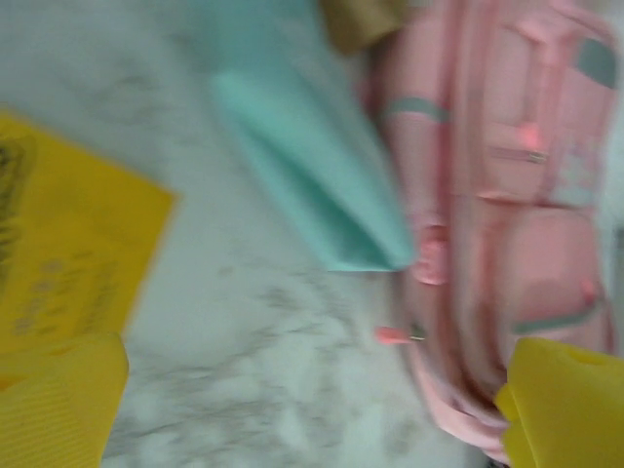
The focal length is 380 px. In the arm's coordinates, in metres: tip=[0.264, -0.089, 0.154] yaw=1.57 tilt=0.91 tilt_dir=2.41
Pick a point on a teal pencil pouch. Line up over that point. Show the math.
Teal pencil pouch: pixel (312, 175)
Where the gripper would land: (141, 309)
Gap right in the picture ≈ 0.077 m
Gap up in the picture ≈ 0.077 m
Picture right, in the arm's axes = (cos(yaw), sin(yaw)) = (cos(1.57), sin(1.57)) = (0.001, 1.000)
Picture up, in the arm's axes = (-sin(yaw), cos(yaw)) = (-1.000, 0.001)
Move = gap right × picture right + gap up × picture up = 0.077 × (0.001, 1.000) + 0.077 × (-1.000, 0.001) = (-0.077, 0.077) m
New position = tip + move = (0.264, -0.089) + (-0.077, 0.077) = (0.187, -0.012) m
Length of the move = √((-0.077)² + 0.077²) = 0.109 m
Lined up before moving (within 0.02 m)? 0.109 ≥ 0.02, so no
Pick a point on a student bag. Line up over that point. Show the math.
Student bag: pixel (507, 195)
Where the gripper would land: (141, 309)
Gap right in the picture ≈ 0.252 m
Gap up in the picture ≈ 0.086 m
Picture right, in the arm's axes = (cos(yaw), sin(yaw)) = (cos(1.57), sin(1.57)) = (0.001, 1.000)
Picture up, in the arm's axes = (-sin(yaw), cos(yaw)) = (-1.000, 0.001)
Move = gap right × picture right + gap up × picture up = 0.252 × (0.001, 1.000) + 0.086 × (-1.000, 0.001) = (-0.086, 0.252) m
New position = tip + move = (0.264, -0.089) + (-0.086, 0.252) = (0.178, 0.163) m
Length of the move = √((-0.086)² + 0.252²) = 0.266 m
Lined up before moving (within 0.02 m)? 0.266 ≥ 0.02, so no
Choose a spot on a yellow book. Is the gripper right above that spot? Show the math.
Yellow book: pixel (68, 263)
Where the gripper would land: (141, 309)
Gap right in the picture ≈ -0.037 m
Gap up in the picture ≈ 0.023 m
Picture right, in the arm's axes = (cos(yaw), sin(yaw)) = (cos(1.57), sin(1.57)) = (0.001, 1.000)
Picture up, in the arm's axes = (-sin(yaw), cos(yaw)) = (-1.000, 0.001)
Move = gap right × picture right + gap up × picture up = -0.037 × (0.001, 1.000) + 0.023 × (-1.000, 0.001) = (-0.023, -0.037) m
New position = tip + move = (0.264, -0.089) + (-0.023, -0.037) = (0.241, -0.126) m
Length of the move = √((-0.023)² + (-0.037)²) = 0.044 m
Lined up (within 0.02 m)? 0.044 ≥ 0.02, so no
